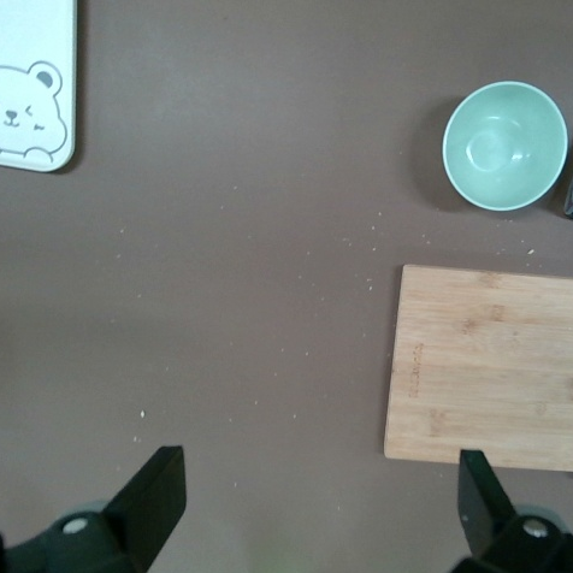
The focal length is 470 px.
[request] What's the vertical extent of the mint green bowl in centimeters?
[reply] 5.2
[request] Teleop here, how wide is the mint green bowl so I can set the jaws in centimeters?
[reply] 11.6
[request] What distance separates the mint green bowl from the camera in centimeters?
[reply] 48.2
